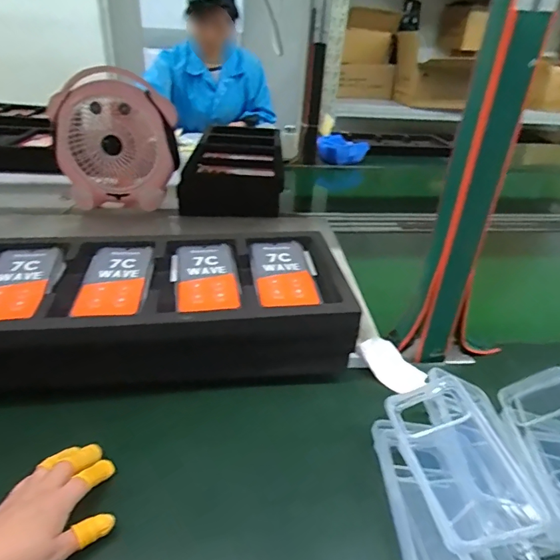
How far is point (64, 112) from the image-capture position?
0.866 m

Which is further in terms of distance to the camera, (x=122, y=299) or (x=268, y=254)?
(x=268, y=254)

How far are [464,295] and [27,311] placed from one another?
523mm

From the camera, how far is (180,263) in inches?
24.34

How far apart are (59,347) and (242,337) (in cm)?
19.7

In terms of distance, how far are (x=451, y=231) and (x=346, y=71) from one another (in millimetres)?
2230

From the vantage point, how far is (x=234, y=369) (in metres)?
0.549

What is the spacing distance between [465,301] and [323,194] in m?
0.986

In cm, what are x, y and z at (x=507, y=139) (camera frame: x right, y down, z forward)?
(23.5, -14.5, 46.1)

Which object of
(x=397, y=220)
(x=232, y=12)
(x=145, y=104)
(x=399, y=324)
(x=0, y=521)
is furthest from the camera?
(x=232, y=12)

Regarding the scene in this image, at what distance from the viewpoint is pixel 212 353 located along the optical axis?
52.7cm

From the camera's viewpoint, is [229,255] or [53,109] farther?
[53,109]

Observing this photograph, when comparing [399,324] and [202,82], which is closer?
[399,324]

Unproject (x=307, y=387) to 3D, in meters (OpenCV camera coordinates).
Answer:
(0.035, 0.136, 0.561)

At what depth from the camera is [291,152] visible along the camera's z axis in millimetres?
1392

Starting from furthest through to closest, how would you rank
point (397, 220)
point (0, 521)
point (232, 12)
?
1. point (232, 12)
2. point (397, 220)
3. point (0, 521)

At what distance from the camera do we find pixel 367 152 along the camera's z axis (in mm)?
1445

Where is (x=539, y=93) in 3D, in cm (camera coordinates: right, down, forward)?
(134.8, -97.0, 233.1)

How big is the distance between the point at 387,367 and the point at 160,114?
654 mm

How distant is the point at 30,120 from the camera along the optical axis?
1.274 metres

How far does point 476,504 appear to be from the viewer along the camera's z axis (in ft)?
1.340

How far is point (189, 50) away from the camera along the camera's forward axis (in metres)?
1.503

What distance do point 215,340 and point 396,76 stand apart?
2.311 metres
